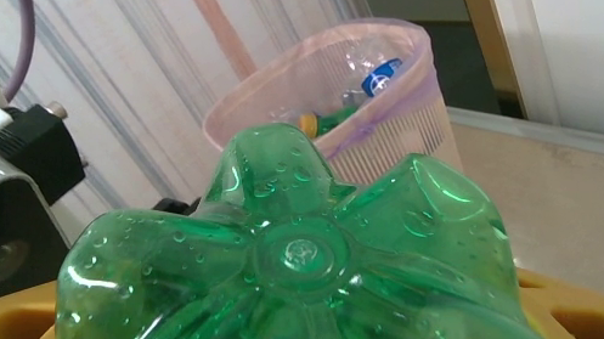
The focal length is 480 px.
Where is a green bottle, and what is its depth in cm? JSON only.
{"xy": [309, 288], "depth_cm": 4.9}
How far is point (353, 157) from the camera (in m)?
0.460
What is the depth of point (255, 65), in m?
0.840
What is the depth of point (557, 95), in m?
0.800
